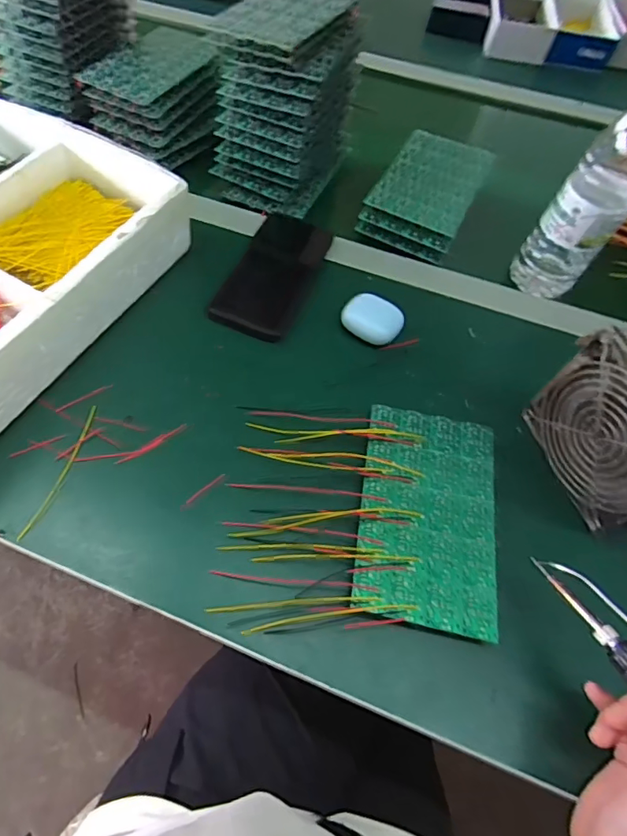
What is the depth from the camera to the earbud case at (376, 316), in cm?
48.4
